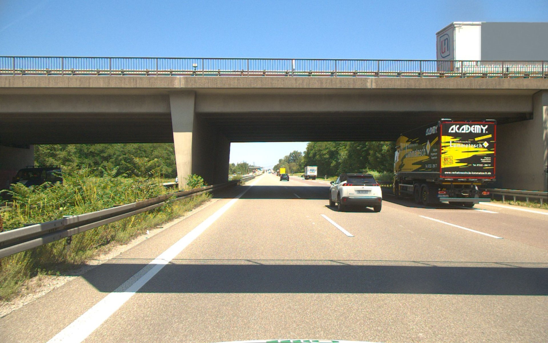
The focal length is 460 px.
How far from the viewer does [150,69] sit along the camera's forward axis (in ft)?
82.1

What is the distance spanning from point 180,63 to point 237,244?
57.4ft

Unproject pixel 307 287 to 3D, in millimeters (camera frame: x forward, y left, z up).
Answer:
(6215, -389, -1530)

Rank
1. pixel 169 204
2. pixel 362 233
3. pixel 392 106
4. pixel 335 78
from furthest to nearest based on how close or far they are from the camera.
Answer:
pixel 392 106
pixel 335 78
pixel 169 204
pixel 362 233

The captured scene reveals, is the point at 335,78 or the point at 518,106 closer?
the point at 335,78

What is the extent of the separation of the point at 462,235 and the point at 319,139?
38149mm

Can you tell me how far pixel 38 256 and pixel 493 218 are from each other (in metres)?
15.1

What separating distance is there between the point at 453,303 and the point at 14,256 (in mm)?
5947

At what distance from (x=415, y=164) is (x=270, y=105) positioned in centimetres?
880

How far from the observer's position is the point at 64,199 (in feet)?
41.3

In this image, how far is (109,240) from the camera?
989cm

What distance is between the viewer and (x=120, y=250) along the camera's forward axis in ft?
30.0

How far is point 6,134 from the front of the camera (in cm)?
3885

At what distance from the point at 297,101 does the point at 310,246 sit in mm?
18118

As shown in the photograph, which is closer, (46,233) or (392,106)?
(46,233)

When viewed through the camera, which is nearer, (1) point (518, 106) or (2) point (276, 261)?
(2) point (276, 261)

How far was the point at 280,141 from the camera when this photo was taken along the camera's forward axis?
171 feet

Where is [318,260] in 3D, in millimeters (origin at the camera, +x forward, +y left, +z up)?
(8085, -706, -1535)

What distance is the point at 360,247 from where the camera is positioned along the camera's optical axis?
31.5 feet

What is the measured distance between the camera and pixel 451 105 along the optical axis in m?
27.8

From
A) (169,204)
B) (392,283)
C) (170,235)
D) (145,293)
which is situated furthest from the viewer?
(169,204)

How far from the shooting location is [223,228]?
41.4 feet

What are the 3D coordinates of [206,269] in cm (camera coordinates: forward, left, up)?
(740, 115, -153)
